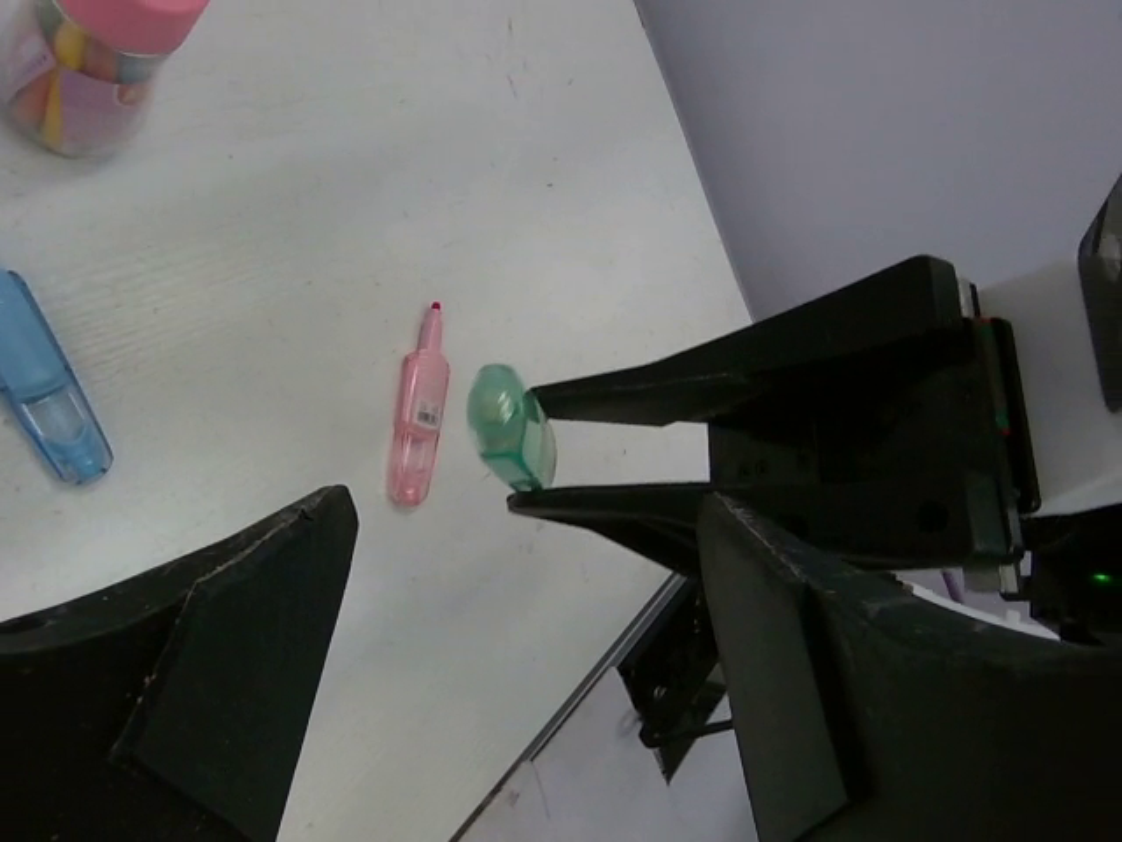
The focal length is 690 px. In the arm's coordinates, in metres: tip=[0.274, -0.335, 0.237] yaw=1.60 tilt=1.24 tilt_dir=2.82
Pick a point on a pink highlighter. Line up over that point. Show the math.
Pink highlighter: pixel (416, 428)
Spot straight below the gripper: (187, 536)
Error right in the image ≈ 0.106 m
Error up in the image ≈ 0.062 m
Image right, in the arm's axes = (cos(yaw), sin(yaw)) = (cos(1.60), sin(1.60)) = (-0.029, 1.000)
Image up, in the arm's axes = (-sin(yaw), cos(yaw)) = (-1.000, -0.029)
Move = error right * image right + error up * image up = 0.106 * (-0.029, 1.000) + 0.062 * (-1.000, -0.029) = (-0.065, 0.104) m
Target = tip + move = (0.274, -0.335) + (-0.065, 0.104) = (0.209, -0.231) m
Distance to move = sqrt((-0.065)^2 + 0.104^2) = 0.123 m
Lined up already (within 0.02 m)? 0.123 >= 0.02, so no
